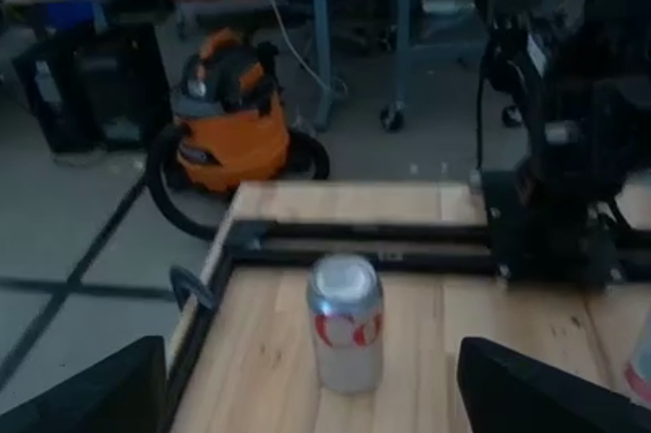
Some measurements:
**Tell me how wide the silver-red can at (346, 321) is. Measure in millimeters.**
around 59 mm

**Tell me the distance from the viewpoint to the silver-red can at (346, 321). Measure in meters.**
around 0.430 m

